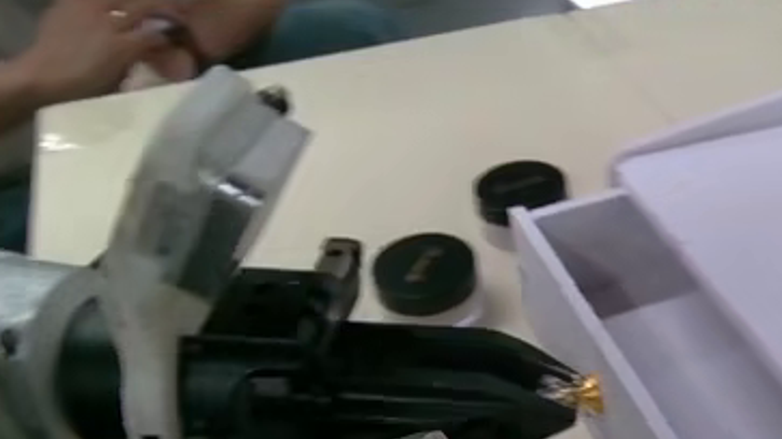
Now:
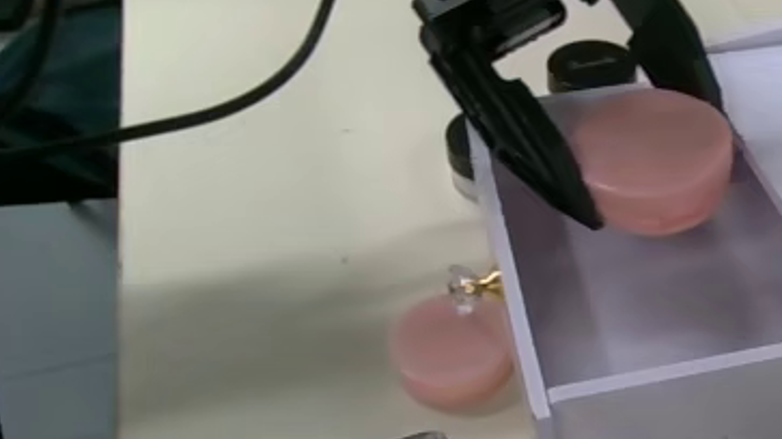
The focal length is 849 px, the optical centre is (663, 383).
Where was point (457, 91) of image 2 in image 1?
moved
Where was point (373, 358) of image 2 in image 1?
out of view
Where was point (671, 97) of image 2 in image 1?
moved
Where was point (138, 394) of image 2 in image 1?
out of view
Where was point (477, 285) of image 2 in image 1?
moved
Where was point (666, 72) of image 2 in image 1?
moved
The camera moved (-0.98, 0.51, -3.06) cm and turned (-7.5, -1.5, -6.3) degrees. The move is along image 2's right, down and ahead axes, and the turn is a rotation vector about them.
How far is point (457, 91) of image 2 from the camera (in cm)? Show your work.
Same point in image 1: it moved, so can't triangulate
Estimated depth ~ 27.0 cm
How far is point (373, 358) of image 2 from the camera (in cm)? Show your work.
Same point in image 1: out of view, so can't triangulate
Estimated depth ~ 37.6 cm
